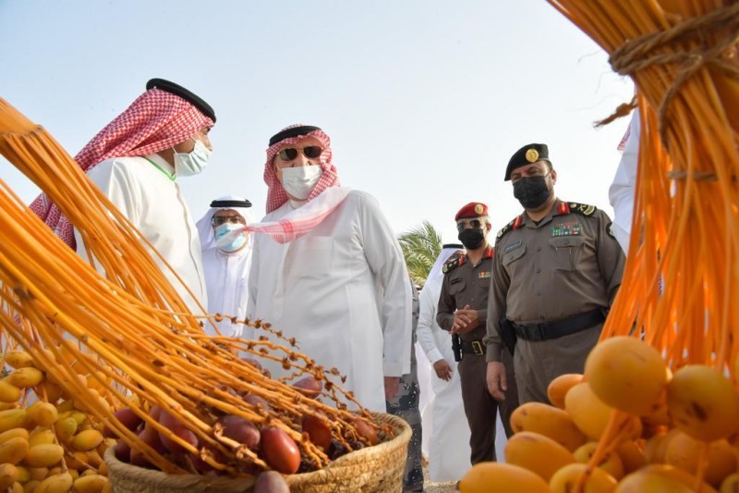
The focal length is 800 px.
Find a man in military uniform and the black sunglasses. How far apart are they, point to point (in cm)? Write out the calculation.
Man in military uniform: at (548, 282), depth ≈ 275.4 cm
Black sunglasses: at (306, 152), depth ≈ 301.6 cm
Offset in the image plane ≈ 97.4 cm
Depth offset = 301.6 - 275.4 = 26.2 cm
Straight-line distance = √(offset in the image plane² + depth offset²) = √(97.4² + 26.2²) = 100.9 cm
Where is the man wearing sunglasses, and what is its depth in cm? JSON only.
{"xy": [331, 269], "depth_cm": 279.4}
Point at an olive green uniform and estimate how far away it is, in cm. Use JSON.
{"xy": [473, 352], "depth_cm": 362.1}
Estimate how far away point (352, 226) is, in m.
2.83
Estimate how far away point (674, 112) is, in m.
1.24
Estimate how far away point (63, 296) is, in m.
1.38
